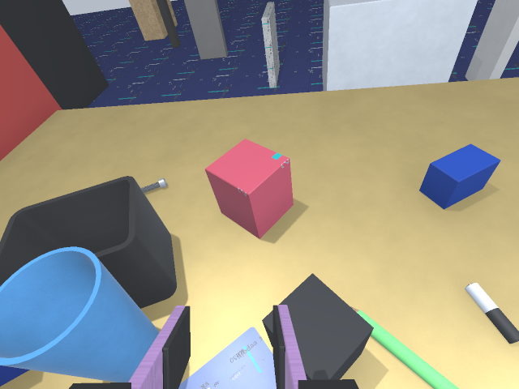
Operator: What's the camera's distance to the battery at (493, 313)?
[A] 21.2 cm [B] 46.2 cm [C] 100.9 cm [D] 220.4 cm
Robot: [A]
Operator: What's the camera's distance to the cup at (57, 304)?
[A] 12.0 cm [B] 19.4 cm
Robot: [B]
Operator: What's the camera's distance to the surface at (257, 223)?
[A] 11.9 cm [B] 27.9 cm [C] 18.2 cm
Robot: [B]
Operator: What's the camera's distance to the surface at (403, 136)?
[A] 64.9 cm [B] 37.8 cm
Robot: [B]
